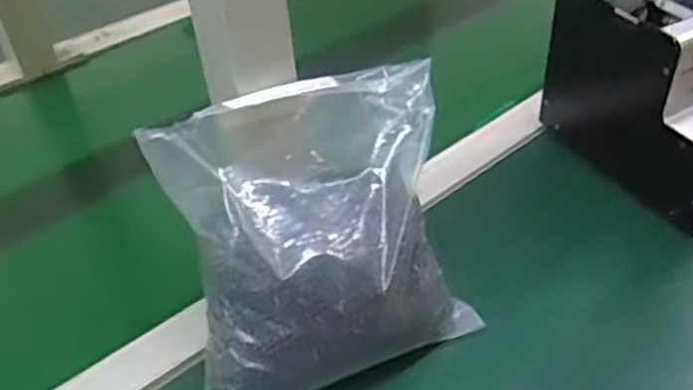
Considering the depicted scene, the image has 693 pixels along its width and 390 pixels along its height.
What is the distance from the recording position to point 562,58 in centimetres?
60.5

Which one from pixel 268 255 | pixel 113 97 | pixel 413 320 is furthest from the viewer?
pixel 113 97

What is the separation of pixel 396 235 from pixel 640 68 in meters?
0.244

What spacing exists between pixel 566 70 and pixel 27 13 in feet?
1.784

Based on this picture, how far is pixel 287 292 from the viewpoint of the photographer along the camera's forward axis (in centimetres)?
40.6

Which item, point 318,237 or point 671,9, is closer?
point 318,237

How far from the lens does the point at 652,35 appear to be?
0.511 metres

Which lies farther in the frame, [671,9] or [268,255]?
[671,9]

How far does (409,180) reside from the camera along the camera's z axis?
0.448 meters

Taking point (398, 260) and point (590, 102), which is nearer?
point (398, 260)

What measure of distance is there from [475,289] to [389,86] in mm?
181

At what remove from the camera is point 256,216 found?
417mm

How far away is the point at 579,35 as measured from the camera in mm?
577

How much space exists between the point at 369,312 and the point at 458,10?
36.32 inches

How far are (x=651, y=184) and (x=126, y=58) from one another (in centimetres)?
59.5

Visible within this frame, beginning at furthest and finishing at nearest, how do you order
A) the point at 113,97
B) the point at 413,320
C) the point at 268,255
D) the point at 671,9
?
the point at 113,97
the point at 671,9
the point at 413,320
the point at 268,255

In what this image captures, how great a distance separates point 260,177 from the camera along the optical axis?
1.414ft

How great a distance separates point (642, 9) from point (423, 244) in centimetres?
28.9

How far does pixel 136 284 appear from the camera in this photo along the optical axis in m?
0.924

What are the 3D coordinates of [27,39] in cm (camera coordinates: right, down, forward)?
(-32.5, -15.9, 78.4)

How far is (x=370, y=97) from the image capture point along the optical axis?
1.532 feet

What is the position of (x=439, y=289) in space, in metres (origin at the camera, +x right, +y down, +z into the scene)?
(0.061, 0.062, 0.474)

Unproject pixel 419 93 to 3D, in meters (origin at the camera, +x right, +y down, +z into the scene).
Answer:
(0.047, -0.065, 0.470)
